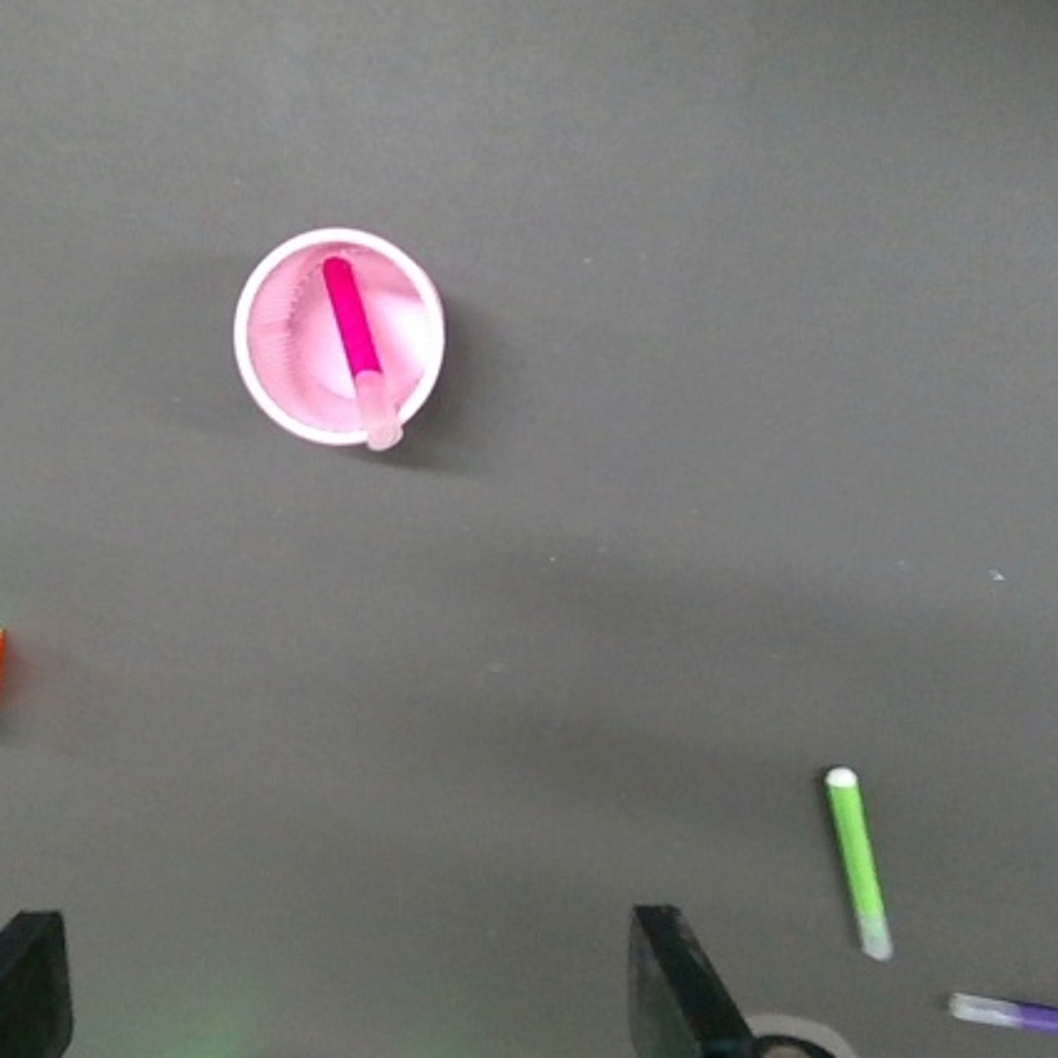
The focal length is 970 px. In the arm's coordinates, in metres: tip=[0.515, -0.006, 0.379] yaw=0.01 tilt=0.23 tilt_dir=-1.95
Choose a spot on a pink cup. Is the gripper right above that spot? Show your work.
Pink cup: pixel (270, 374)
Where the gripper would land: (457, 510)
Gap right in the image ≈ -0.082 m
Gap up in the image ≈ 0.079 m
Image right, in the arm's axes = (cos(yaw), sin(yaw)) = (cos(0.01), sin(0.01)) = (1.000, 0.010)
Image up, in the arm's axes = (-sin(yaw), cos(yaw)) = (-0.010, 1.000)
Move = gap right × image right + gap up × image up = -0.082 × (1.000, 0.010) + 0.079 × (-0.010, 1.000) = (-0.083, 0.078) m
New position = tip + move = (0.515, -0.006) + (-0.083, 0.078) = (0.432, 0.072) m
Length of the move = √((-0.083)² + 0.078²) = 0.114 m
Lined up (within 0.02 m)? 0.114 ≥ 0.02, so no
